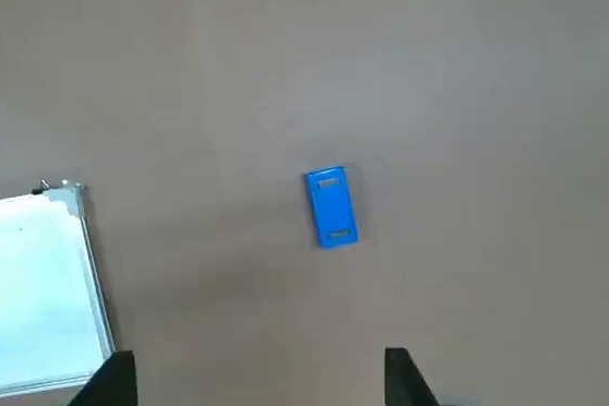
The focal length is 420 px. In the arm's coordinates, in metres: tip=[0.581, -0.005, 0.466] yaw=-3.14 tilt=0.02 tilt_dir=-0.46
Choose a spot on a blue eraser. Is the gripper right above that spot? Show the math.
Blue eraser: at (327, 188)
Spot straight below the gripper: (288, 207)
Error right in the image ≈ 0.054 m
Error up in the image ≈ 0.030 m
Image right, in the arm's axes = (cos(yaw), sin(yaw)) = (cos(-3.14), sin(-3.14)) = (-1.000, -0.002)
Image up, in the arm's axes = (-sin(yaw), cos(yaw)) = (0.002, -1.000)
Move = error right × image right + error up × image up = 0.054 × (-1.000, -0.002) + 0.030 × (0.002, -1.000) = (-0.054, -0.030) m
Target = tip + move = (0.581, -0.005) + (-0.054, -0.030) = (0.527, -0.035) m
Distance to move = √((-0.054)² + (-0.030)²) = 0.062 m
Lined up (within 0.02 m)? 0.062 ≥ 0.02, so no
